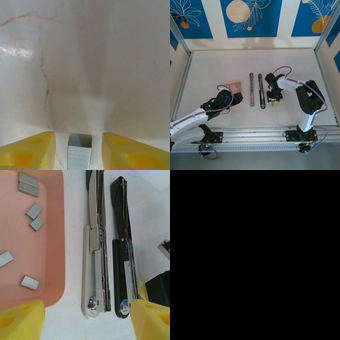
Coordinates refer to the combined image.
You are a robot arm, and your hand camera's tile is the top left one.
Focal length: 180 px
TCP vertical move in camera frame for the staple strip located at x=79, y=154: Down.
